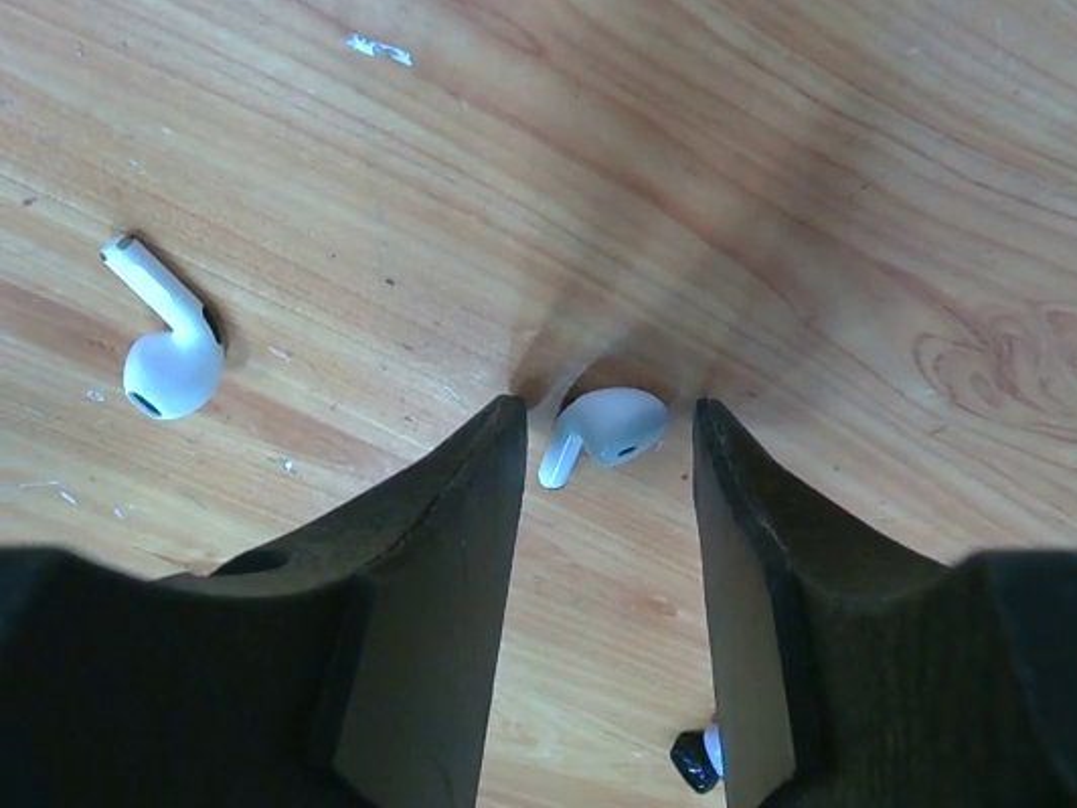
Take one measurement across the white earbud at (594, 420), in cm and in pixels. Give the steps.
Actual span: about 1.5 cm
Opposite edges: (584, 393), (612, 467)
Span in the image = sqrt((612 - 584)^2 + (467 - 393)^2) = 79 px
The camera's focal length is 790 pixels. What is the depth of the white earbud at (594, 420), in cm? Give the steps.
Depth = focal length * actual span / span in the image = 790 * 1.5 / 79 = 15.0 cm
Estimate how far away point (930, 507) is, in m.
0.165
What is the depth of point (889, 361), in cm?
14.0
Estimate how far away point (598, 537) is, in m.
0.178
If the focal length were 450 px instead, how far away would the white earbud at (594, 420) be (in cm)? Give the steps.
Depth = focal length * actual span / span in the image = 450 * 1.5 / 79 = 8.5 cm
